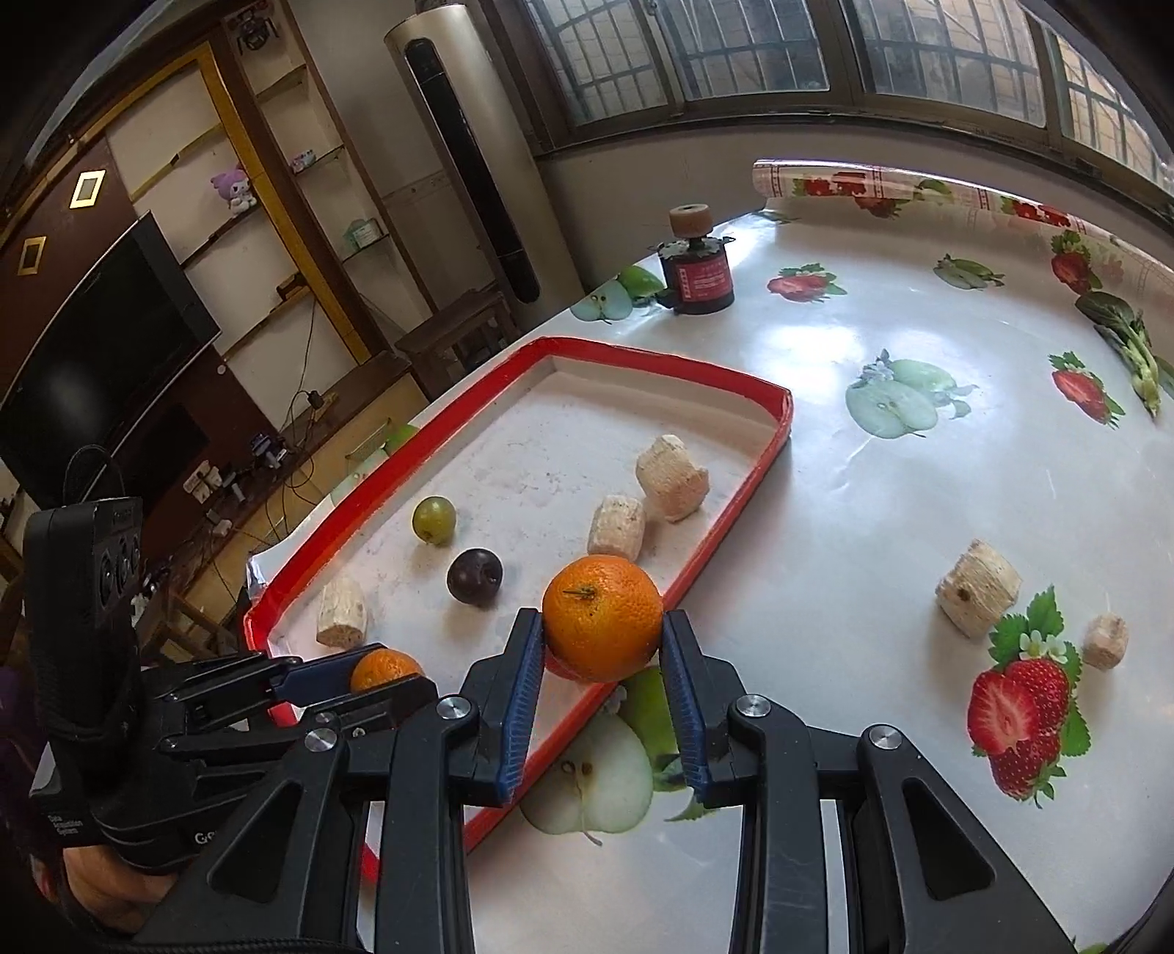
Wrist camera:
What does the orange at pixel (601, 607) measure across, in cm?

3.0 centimeters

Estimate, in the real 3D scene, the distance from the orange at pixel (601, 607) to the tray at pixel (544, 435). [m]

0.201 meters

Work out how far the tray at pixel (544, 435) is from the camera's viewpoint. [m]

0.291 meters

